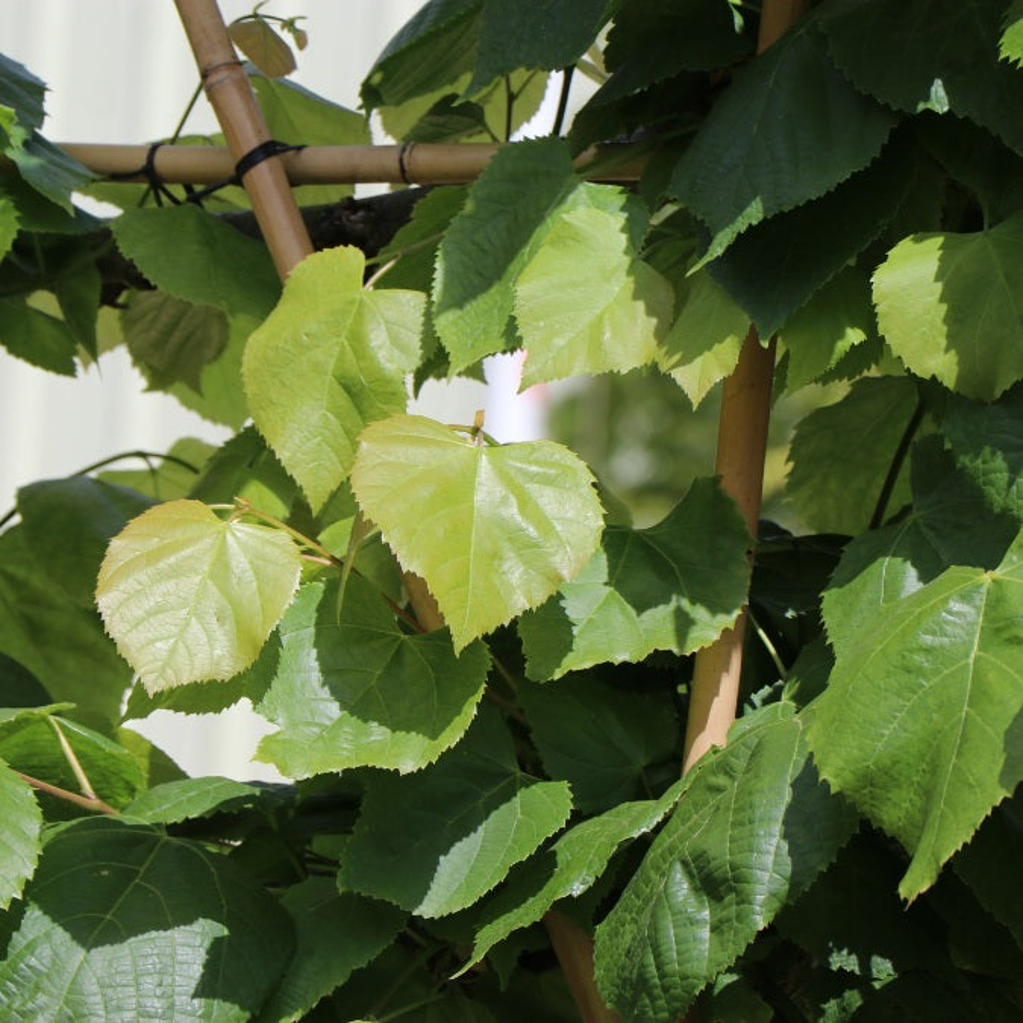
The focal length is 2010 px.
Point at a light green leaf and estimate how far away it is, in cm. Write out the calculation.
Position in the image: (331, 366)
Edges: (303, 490), (361, 253)
Size in the image = √((361 − 303)² + (490 − 253)²) = 244 px
Actual size ≈ 10.9 cm
Distance = focal length × actual size / size in the image = 2010 × 10.9 / 244 = 89.8 cm
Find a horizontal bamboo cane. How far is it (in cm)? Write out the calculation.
Position in the image: (337, 165)
Edges: (64, 147), (641, 165)
Size in the image = √((641 − 64)² + (165 − 147)²) = 577 px
Actual size ≈ 30.4 cm
Distance = focal length × actual size / size in the image = 2010 × 30.4 / 577 = 105.9 cm
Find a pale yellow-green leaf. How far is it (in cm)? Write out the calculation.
Position in the image: (194, 593)
Edges: (106, 625), (297, 553)
Size in the image = √((297 − 106)² + (625 − 553)²) = 204 px
Actual size ≈ 8.6 cm
Distance = focal length × actual size / size in the image = 2010 × 8.6 / 204 = 84.7 cm
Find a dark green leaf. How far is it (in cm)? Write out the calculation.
Position in the image: (778, 140)
Edges: (693, 212), (844, 79)
Size in the image = √((844 − 693)² + (212 − 79)²) = 201 px
Actual size ≈ 8.9 cm
Distance = focal length × actual size / size in the image = 2010 × 8.9 / 201 = 89.0 cm
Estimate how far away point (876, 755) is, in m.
0.802
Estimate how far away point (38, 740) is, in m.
0.977
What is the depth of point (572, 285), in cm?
88.3
